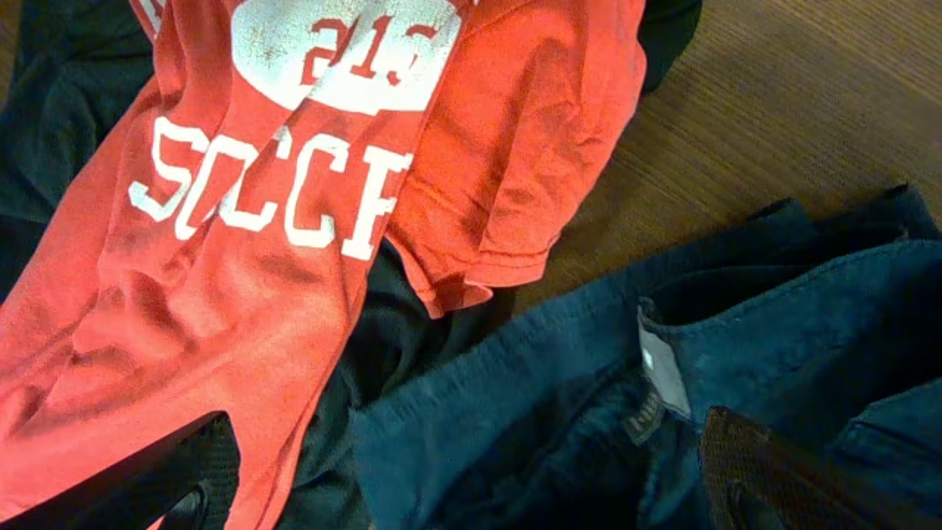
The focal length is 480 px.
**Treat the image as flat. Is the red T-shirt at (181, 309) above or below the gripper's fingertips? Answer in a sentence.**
The red T-shirt at (181, 309) appears above the gripper's fingertips in the image.

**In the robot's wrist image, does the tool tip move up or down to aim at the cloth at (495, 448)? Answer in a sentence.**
As shown by the wrist cam, the gripper reaches the cloth at (495, 448) in aim by moving down.

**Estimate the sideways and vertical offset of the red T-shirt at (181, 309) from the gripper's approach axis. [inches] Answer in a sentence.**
The in-plane displacement from the gripper axis to the red T-shirt at (181, 309) amounts to 5.5 inches to the left and 1.9 inches down.

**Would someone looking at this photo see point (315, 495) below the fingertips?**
Yes.

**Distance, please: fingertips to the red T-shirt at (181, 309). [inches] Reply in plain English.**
Distance from the fingertips to the red T-shirt at (181, 309): 7.6 inches.

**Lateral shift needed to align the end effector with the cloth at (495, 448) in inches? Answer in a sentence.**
The left-right offset of the cloth at (495, 448) with respect to the end effector is 0.5 inches to the right.

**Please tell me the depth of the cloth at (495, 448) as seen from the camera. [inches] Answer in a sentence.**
The depth of the cloth at (495, 448) is 9.3 inches.

